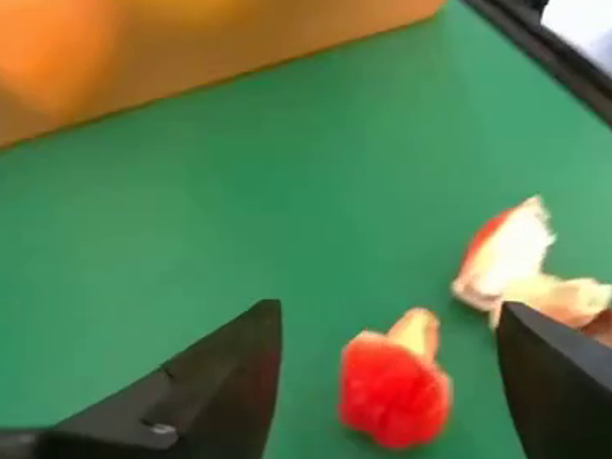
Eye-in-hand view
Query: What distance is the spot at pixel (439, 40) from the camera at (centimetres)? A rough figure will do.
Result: 22 centimetres
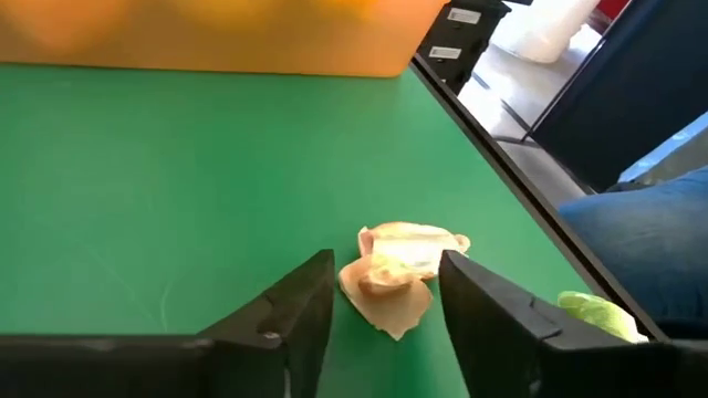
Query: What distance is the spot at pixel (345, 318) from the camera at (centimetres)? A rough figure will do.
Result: 11 centimetres
